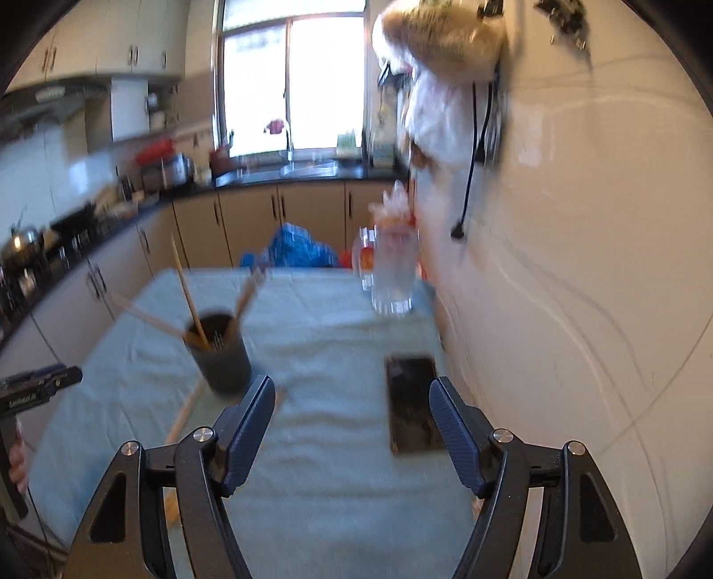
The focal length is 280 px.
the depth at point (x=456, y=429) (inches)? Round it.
Its depth is about 3 inches.

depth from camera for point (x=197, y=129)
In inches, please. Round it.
Maybe 59 inches.

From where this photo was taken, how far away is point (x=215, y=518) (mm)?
Point (x=215, y=518) sits about 42 millimetres away.

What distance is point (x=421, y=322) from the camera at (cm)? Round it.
I'd estimate 48 centimetres.

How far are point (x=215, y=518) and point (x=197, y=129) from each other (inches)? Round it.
They're about 91 inches apart.

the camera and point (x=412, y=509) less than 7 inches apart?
No

